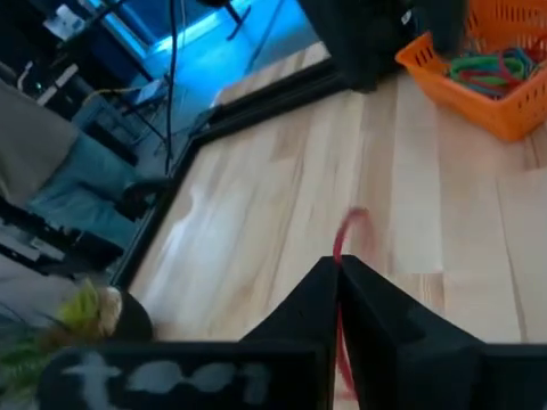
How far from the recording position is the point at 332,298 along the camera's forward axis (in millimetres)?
76

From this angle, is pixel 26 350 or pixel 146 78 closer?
pixel 26 350

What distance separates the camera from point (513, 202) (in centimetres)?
25.7

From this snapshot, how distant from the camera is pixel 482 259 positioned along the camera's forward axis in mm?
245

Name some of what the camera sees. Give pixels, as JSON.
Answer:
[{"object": "red rubber band", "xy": [347, 238]}]

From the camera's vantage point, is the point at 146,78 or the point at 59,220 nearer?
the point at 59,220

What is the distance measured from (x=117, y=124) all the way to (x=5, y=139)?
2.315 m

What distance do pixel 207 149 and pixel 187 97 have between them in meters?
3.462

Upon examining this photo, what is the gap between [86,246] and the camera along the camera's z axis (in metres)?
2.275

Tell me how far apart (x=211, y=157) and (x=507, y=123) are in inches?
17.43

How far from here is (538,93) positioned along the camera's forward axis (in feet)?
0.830

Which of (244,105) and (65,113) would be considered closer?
(244,105)

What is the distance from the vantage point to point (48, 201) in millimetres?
1651

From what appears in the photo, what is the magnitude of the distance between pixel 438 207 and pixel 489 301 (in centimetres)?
9.0

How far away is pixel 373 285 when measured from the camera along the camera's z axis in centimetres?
8.2

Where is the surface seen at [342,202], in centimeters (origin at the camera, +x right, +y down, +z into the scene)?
(7.0, -0.3, 36.5)

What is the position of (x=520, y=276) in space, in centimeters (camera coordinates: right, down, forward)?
(16.0, 4.6, 22.3)

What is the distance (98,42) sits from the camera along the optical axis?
13.207 feet
